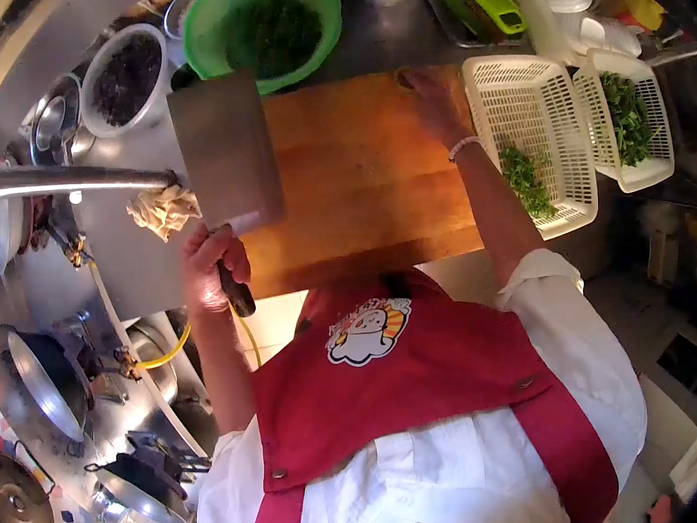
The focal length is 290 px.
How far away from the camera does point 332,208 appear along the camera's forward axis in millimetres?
477

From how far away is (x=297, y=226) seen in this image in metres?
0.483

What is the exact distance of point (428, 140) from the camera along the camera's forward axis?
45.0cm

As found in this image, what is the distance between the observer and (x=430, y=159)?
0.457 metres

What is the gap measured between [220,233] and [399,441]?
0.271 meters

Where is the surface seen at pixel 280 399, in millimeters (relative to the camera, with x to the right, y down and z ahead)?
(-60, 128, 239)

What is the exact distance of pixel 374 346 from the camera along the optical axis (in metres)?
0.254

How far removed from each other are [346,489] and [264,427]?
0.104 metres

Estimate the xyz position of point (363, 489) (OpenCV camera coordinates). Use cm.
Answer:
(1.4, 15.0, 14.6)

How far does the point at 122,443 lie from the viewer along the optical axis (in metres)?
0.814

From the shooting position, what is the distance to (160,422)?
0.743 metres

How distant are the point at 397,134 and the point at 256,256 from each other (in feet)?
1.071

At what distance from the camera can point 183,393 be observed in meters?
0.910

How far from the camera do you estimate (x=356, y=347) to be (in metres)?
0.261

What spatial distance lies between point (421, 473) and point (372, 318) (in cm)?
16.9

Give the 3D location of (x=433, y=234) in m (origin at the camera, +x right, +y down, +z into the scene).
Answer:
(0.147, -0.045, 0.480)
